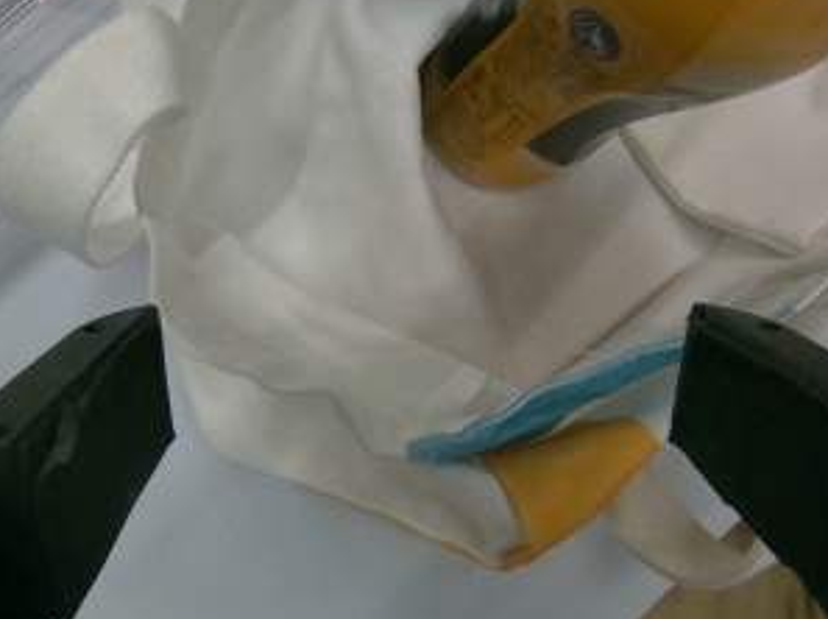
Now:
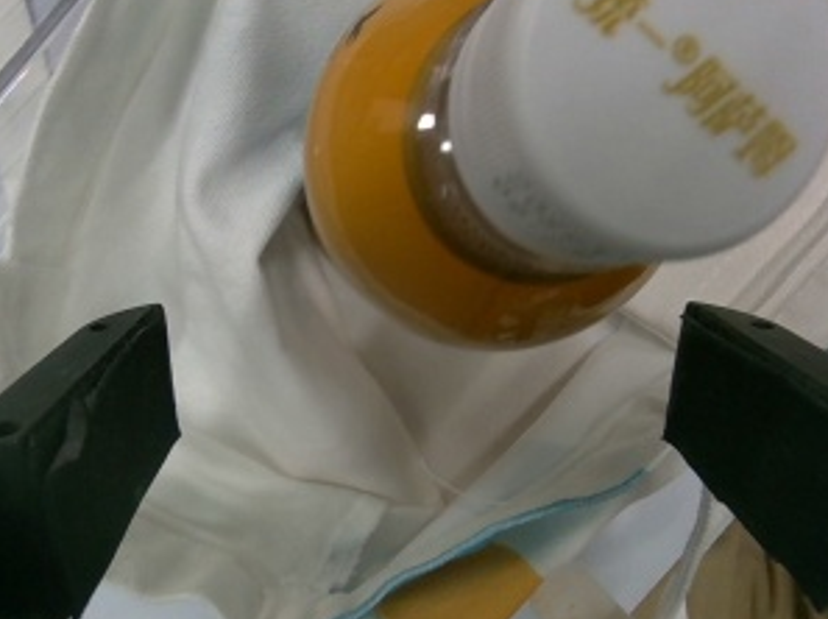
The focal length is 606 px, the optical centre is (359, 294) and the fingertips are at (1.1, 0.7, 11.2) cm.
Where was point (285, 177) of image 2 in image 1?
[441, 9]
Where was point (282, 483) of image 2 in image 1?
[388, 337]
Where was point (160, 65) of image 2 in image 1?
out of view
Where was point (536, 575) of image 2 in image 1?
[654, 439]
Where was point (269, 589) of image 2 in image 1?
[381, 423]
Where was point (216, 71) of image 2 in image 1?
out of view
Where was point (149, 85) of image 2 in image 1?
out of view
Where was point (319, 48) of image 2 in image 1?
out of view
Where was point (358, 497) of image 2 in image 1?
[459, 364]
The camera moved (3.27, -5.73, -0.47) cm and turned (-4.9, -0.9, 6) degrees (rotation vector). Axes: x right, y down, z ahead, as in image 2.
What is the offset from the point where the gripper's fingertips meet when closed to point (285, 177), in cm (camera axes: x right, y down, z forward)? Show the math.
Same point in image 1: (441, 9)
Lens distortion: small
With the camera's turn undone = (441, 9) rotated by (4.9, 0.9, -6) degrees = (420, -66)
Parallax in y = -66 - 177 = -243 px
Pixels from centre = -66 - 294 = -360 px
Depth = (focal length · move down - pixels from centre · move ahead) / parallax = (606 · (-5.73) - (-360) · (-0.47)) / (-243) = (-3472.38 - 169.2) / (-243) = -3641.58 / (-243) = 15.0 cm
Right of the camera = (x - centre x) · depth / focal length = (285 - 359) · 15.0 / 606 = -1.8 cm
Down from the camera = (y - centre y) · depth / focal length = (177 - 294) · 15.0 / 606 = -2.9 cm
Offset = (right, down, depth) - fingertips = (-1.8, -2.9, 15.0) - (1.1, 0.7, 11.2) = (-2.9, -3.6, 3.8) cm
Between the fingers? no
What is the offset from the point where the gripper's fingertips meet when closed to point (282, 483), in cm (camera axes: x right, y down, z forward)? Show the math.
Same point in image 1: (388, 337)
Lens distortion: small
With the camera's turn undone = (388, 337) rotated by (4.9, 0.9, -6) degrees = (399, 281)
Parallax in y = 281 - 483 = -202 px
Pixels from centre = 281 - 294 = -13 px
Depth = (focal length · move down - pixels from centre · move ahead) / parallax = (606 · (-5.73) - (-13) · (-0.47)) / (-202) = (-3472.38 - 6.11) / (-202) = -3478.49 / (-202) = 17.2 cm
Right of the camera = (x - centre x) · depth / focal length = (282 - 359) · 17.2 / 606 = -2.2 cm
Down from the camera = (y - centre y) · depth / focal length = (483 - 294) · 17.2 / 606 = 5.4 cm
Offset = (right, down, depth) - fingertips = (-2.2, 5.4, 17.2) - (1.1, 0.7, 11.2) = (-3.3, 4.7, 6.0) cm
Between the fingers? no
